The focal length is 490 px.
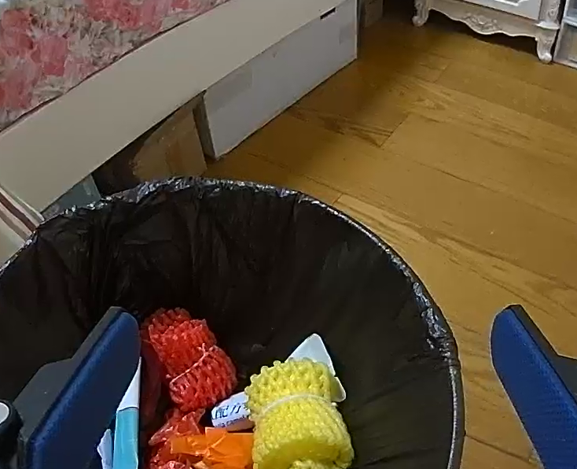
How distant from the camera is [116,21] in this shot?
2.330ft

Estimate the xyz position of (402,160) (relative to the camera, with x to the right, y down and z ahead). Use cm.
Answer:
(27.5, -17.6, 114.3)

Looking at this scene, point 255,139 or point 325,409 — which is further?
point 255,139

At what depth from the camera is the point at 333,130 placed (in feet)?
4.08

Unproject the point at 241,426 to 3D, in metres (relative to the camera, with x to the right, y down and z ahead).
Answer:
(-0.029, 0.115, 0.274)

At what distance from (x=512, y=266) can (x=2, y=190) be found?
0.88 metres

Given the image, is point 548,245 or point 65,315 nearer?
point 65,315

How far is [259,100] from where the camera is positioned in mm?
1194

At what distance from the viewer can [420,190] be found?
3.506ft

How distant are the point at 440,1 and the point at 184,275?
158.1cm

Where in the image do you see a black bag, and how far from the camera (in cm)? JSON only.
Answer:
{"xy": [394, 305], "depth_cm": 24.4}

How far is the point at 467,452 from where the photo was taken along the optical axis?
2.207 ft

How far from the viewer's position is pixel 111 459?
269 millimetres

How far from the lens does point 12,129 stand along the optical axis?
64.5cm

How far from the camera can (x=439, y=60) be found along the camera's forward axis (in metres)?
1.46

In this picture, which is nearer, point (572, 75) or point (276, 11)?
point (276, 11)

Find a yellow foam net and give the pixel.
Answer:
[300,422]

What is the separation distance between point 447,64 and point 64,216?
1.43 m

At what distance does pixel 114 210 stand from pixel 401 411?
0.671 feet
